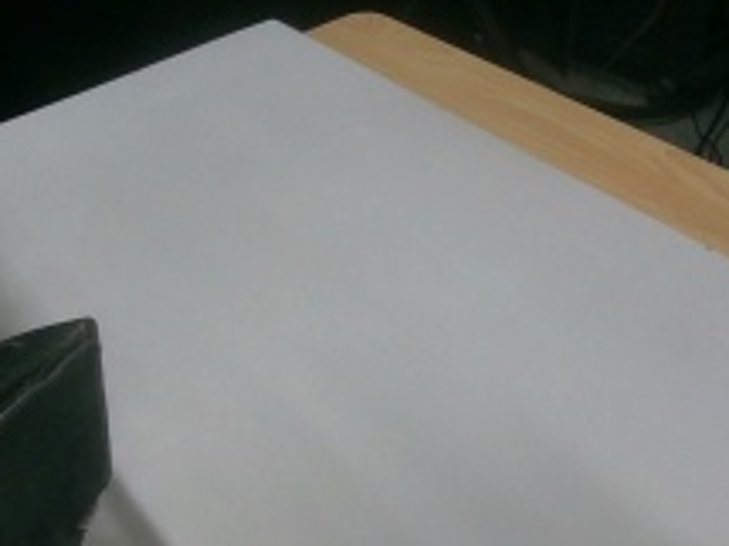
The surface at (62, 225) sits forty-three centimetres from the camera.
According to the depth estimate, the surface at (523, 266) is thirty-seven centimetres from the camera.
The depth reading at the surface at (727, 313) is thirty-four centimetres.
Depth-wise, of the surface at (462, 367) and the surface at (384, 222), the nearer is the surface at (462, 367).
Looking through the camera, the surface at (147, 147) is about forty-eight centimetres away.
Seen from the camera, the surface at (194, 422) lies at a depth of thirty-two centimetres.
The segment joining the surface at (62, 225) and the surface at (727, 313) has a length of thirty-six centimetres.
